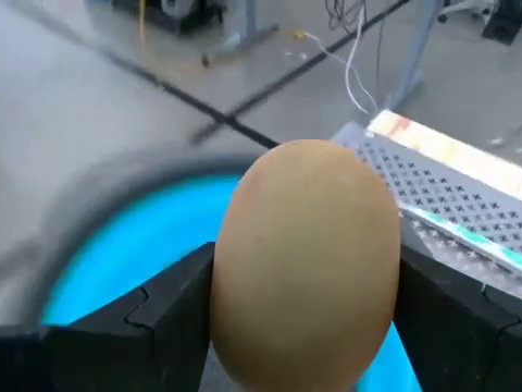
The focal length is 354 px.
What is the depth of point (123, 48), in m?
2.463
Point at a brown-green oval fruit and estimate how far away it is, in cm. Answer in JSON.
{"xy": [307, 267], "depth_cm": 8.0}
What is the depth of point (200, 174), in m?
0.210
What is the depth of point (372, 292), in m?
0.084
